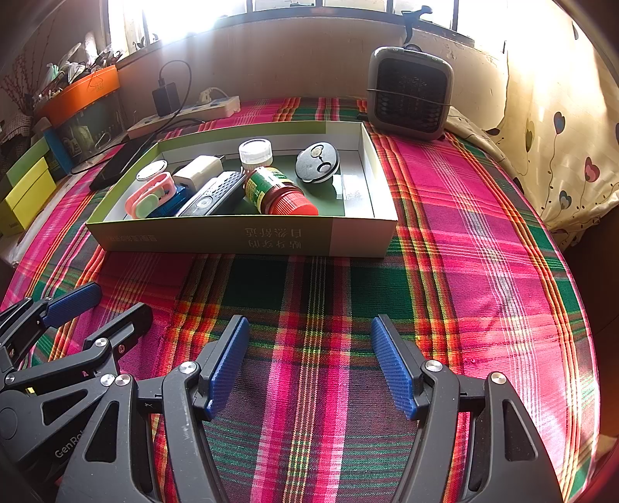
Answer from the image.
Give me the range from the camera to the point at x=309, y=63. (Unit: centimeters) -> 36 cm
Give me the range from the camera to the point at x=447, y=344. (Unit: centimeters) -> 11 cm
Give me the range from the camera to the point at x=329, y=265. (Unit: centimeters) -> 15 cm
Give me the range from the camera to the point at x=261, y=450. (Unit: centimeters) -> 8 cm
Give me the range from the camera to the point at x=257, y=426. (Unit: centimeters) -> 9 cm
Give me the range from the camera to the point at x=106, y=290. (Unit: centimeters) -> 14 cm
